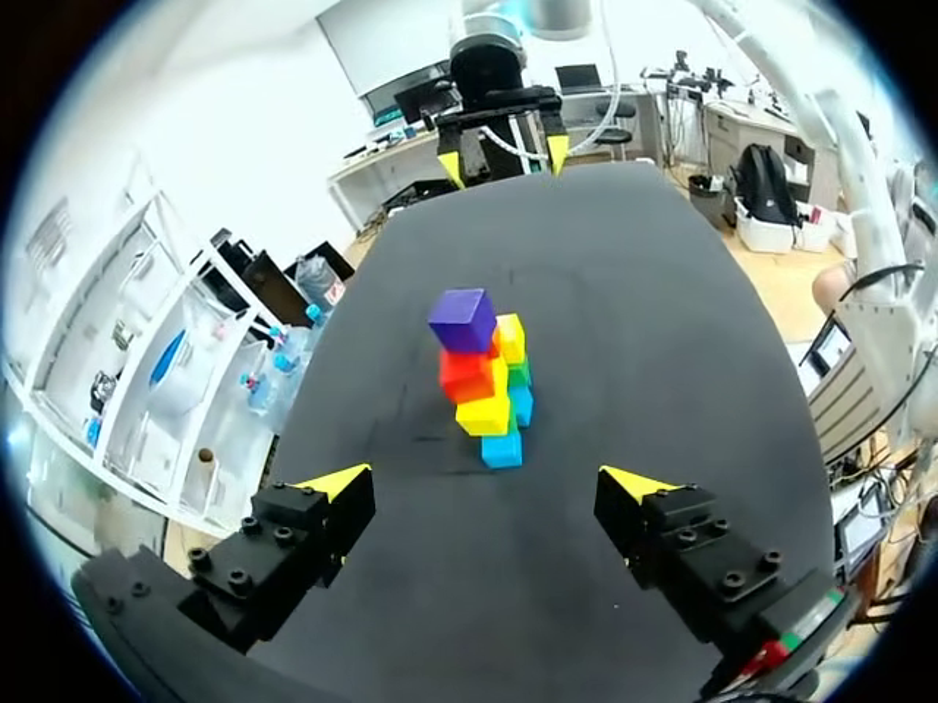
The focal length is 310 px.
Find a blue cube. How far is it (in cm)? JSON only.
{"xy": [522, 399], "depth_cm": 28.0}
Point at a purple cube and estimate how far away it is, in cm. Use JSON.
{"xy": [463, 314], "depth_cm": 18.6}
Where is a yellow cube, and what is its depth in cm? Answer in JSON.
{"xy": [509, 333], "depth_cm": 24.6}
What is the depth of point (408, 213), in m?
0.729
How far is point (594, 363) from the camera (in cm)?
30.5
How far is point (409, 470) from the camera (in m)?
0.298
